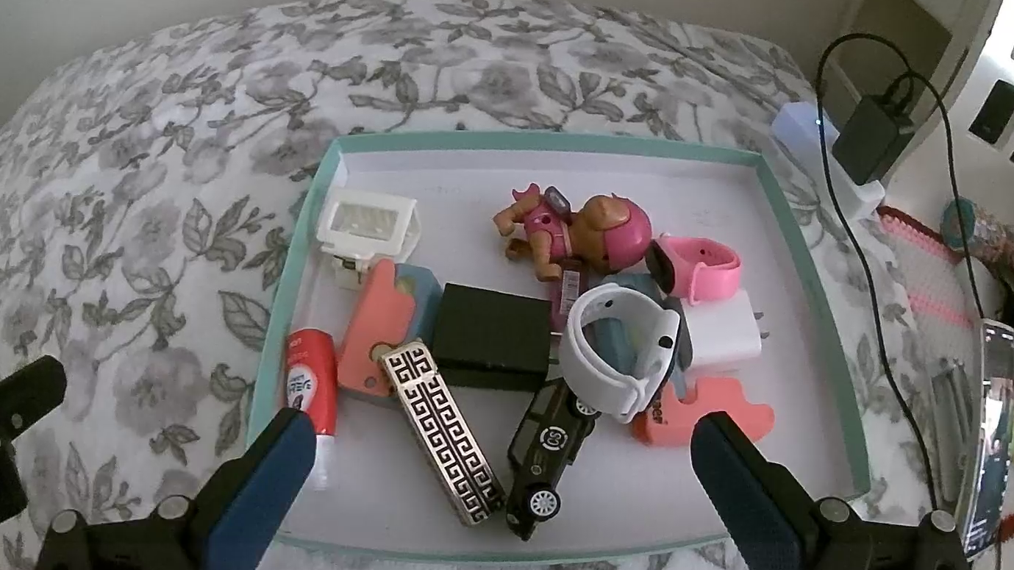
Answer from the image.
[request] Looking at the picture, what's the actual width of the patterned bar at <448, 443>? Use centimetres.
[reply] 2.0 centimeters
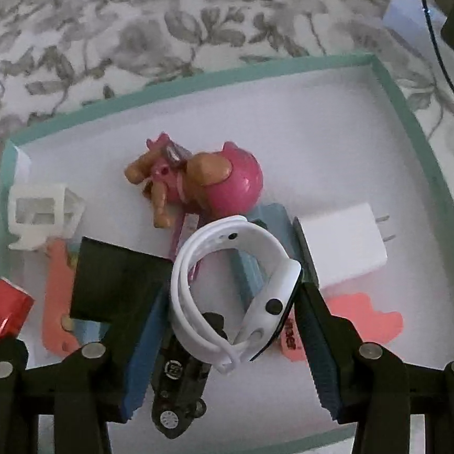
[request] Looking at the picture, what's the actual width of the white smartwatch at <267, 314>? Use centimetres.
[reply] 4.5 centimeters
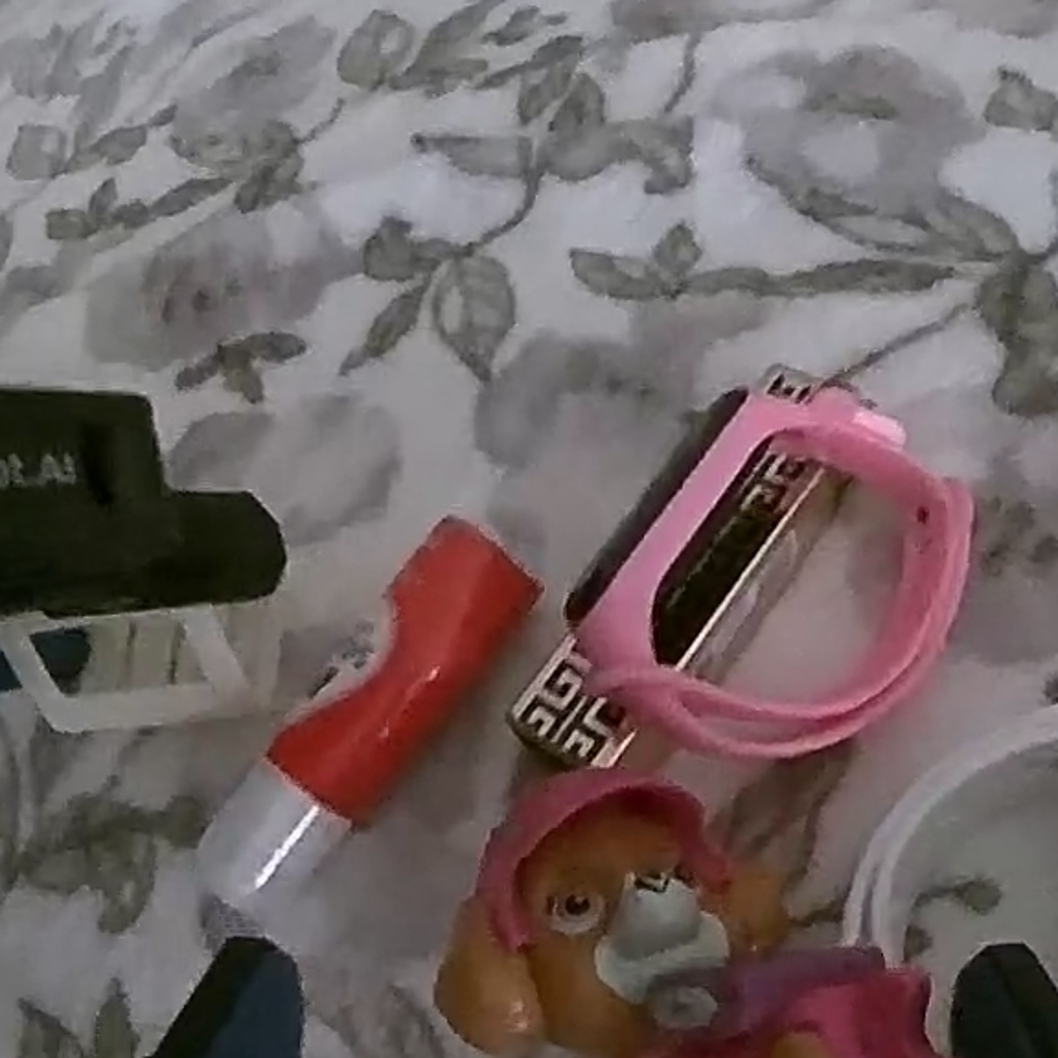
[request] Looking at the picture, what's the actual width of the red-capped tube at <333, 764>? Use centimetres.
[reply] 1.9 centimeters
